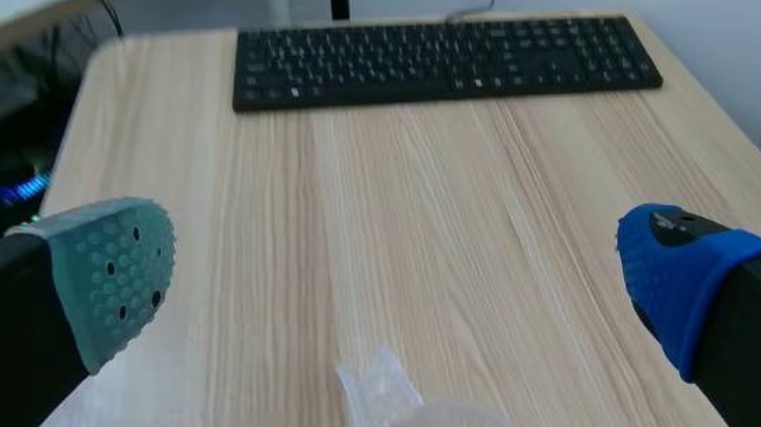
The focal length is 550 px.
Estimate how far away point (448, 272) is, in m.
0.386
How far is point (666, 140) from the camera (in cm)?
50.0
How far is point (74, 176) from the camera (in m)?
0.423
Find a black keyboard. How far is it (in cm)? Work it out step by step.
Location: (439, 59)
Opposite edges: (235, 71), (644, 48)
Span in the image = sqrt((644 - 235)^2 + (71 - 48)^2) = 410 px
True span: about 41.2 cm
Distance = focal length * true span / span in the image = 550 * 41.2 / 410 = 55.3 cm
